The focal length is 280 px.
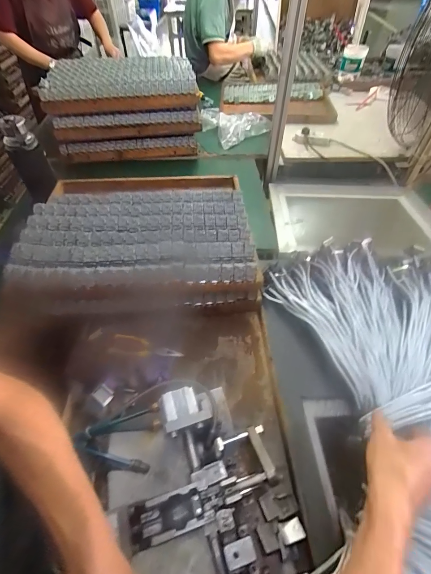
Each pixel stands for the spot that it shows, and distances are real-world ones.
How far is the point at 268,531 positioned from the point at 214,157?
3.556 ft

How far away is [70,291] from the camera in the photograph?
21.08 inches

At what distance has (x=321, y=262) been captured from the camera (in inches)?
25.09

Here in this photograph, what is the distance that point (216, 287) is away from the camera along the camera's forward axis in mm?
574

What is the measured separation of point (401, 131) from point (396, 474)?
1.195m

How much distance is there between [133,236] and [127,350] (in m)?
0.235

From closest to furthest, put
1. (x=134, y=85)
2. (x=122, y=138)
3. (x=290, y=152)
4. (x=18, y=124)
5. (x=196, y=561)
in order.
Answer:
(x=196, y=561) < (x=18, y=124) < (x=134, y=85) < (x=122, y=138) < (x=290, y=152)

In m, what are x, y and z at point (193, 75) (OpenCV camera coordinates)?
(-0.073, -0.695, 0.933)

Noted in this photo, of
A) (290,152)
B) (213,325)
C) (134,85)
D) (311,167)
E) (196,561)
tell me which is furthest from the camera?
(311,167)

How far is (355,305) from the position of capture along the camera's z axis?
0.589 m

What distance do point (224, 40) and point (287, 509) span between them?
1840mm

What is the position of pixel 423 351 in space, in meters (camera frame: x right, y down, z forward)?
(0.374, 0.117, 0.512)

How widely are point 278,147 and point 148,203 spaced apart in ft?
1.943

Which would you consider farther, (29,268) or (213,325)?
(213,325)

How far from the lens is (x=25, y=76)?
4.670 ft

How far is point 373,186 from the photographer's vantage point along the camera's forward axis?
1.057 m

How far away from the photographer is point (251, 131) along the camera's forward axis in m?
1.137

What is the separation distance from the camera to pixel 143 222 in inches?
24.62

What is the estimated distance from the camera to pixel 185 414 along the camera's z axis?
0.432 meters

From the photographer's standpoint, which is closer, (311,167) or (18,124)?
(18,124)

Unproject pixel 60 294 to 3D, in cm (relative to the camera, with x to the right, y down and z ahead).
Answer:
(-29.5, 1.4, 54.0)

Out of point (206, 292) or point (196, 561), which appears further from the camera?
point (206, 292)

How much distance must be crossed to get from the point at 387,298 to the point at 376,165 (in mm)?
863
